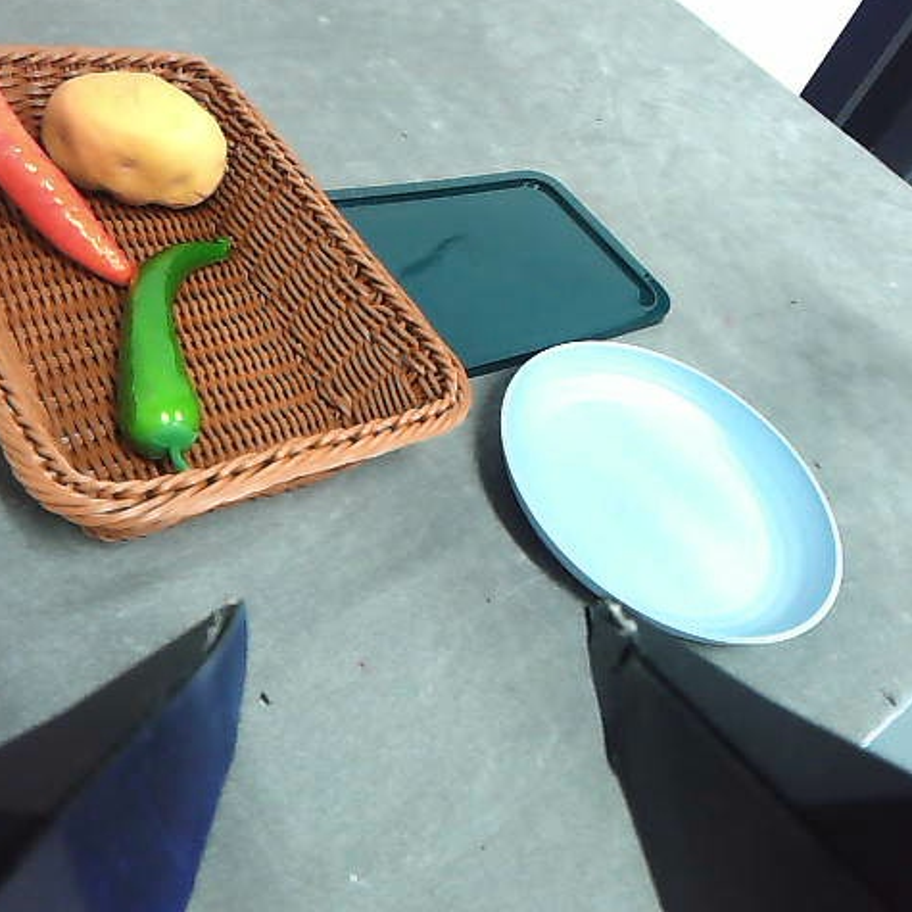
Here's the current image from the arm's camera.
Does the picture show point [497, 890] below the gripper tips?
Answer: yes
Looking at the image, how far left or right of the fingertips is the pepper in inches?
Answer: left: 4.4
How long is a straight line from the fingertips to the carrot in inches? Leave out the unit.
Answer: 14.4
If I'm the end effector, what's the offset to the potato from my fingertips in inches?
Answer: left: 5.5, then up: 2.6, then forward: 13.5
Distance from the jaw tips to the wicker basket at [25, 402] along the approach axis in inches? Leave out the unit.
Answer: 7.0
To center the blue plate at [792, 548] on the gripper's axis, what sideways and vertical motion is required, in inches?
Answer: right: 8.2, then down: 5.9
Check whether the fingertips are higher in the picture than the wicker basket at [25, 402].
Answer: no
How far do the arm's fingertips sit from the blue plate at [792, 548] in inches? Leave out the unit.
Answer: 16.3
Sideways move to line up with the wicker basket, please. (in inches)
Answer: left: 5.4
